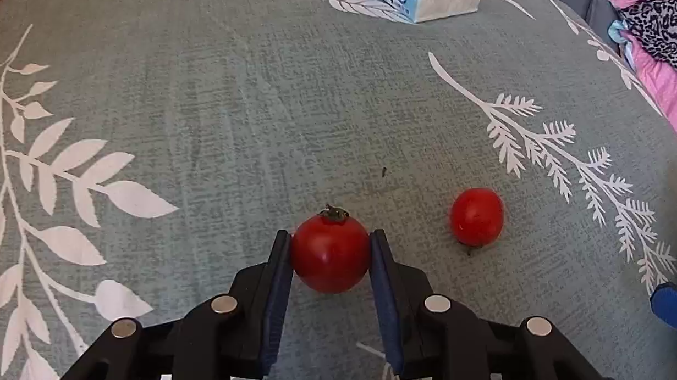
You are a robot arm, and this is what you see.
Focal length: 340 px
The red fruit at column 329, row 246 lies at roughly 10.7 cm from the camera.
The physical width of the red fruit at column 329, row 246 comes out to 2.8 cm.
